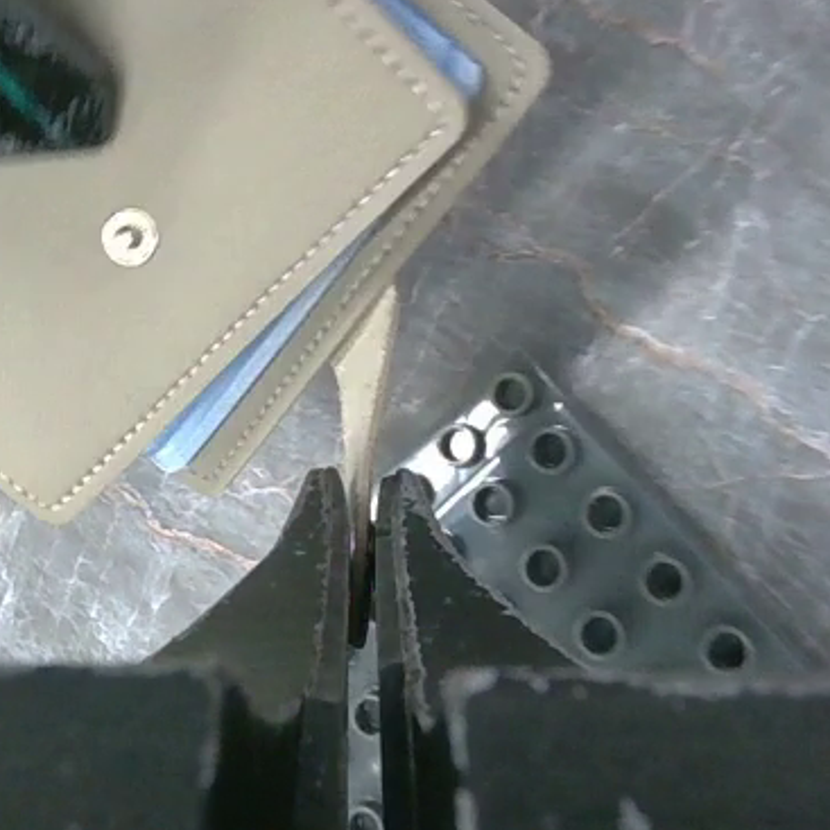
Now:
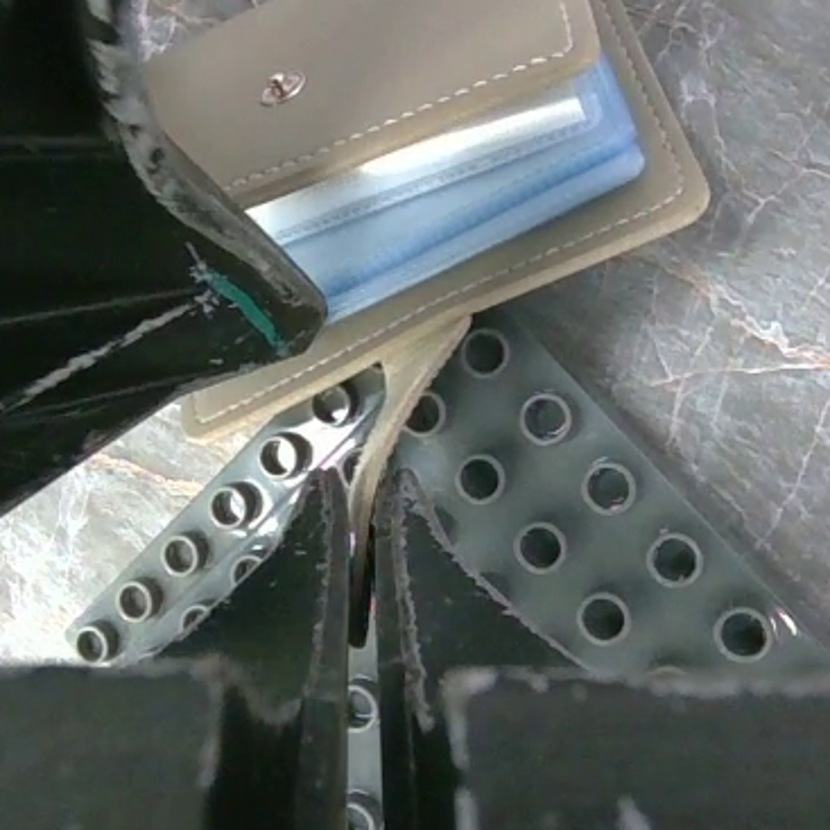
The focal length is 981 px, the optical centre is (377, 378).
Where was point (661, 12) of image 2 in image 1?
[717, 146]
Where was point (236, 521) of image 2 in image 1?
hidden
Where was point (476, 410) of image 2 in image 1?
[541, 503]
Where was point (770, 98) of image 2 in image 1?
[818, 226]
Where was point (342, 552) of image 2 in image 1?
on the gripper
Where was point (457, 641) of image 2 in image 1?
on the gripper
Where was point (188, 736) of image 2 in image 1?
on the gripper
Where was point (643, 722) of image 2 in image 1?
on the gripper
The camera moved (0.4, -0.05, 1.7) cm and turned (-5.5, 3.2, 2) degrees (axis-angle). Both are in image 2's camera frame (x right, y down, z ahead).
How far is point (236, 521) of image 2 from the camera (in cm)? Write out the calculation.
In image 1: hidden, so can't triangulate
Depth ~ 20.3 cm
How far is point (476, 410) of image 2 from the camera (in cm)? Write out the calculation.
In image 1: (541, 503)
Lens distortion: small
Corrected for the turn = (541, 503) rotated by (5.5, -3.2, -2) degrees = (487, 403)
Parallax in x = 487 - 476 = 11 px
Pixels from centre = 487 - 377 = 110 px
Depth = (focal length * move right - pixels from centre * move ahead) / parallax = (981 * 0.4 - 110 * 1.7) / 11 = (392.4 - 187) / 11 = 205.4 / 11 = 18.7 cm
